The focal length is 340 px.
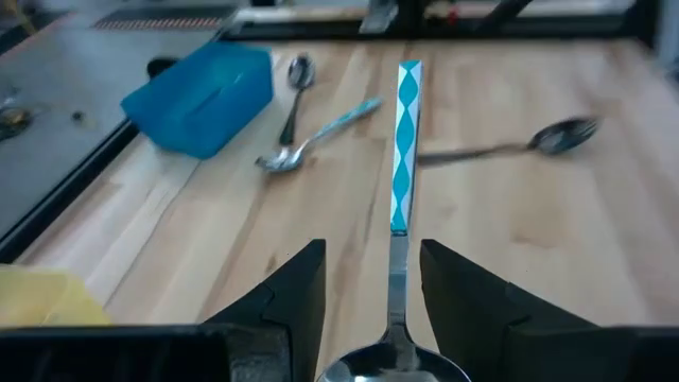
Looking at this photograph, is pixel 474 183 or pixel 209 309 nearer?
pixel 209 309

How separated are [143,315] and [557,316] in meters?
0.330

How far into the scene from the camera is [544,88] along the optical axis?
47.5 cm

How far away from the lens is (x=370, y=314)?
280 mm

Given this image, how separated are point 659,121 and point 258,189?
1.575 ft

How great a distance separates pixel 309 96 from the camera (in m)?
0.521

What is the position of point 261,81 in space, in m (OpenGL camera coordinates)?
(-0.115, 0.160, -0.487)

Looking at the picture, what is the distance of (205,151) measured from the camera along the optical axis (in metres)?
0.431

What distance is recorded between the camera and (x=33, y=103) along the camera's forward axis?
237.1 centimetres

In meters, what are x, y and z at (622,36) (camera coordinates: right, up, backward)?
(0.448, 0.253, -0.545)

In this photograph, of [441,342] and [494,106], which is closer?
[441,342]

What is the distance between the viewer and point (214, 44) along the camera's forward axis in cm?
52.7

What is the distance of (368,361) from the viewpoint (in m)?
0.083

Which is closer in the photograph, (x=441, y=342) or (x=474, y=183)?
(x=441, y=342)

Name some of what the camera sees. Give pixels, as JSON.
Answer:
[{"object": "patterned blue-handled spoon", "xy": [401, 169]}]

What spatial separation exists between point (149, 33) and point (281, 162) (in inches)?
134.10

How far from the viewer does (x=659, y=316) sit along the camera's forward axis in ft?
0.837

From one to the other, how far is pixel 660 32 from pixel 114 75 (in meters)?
3.044
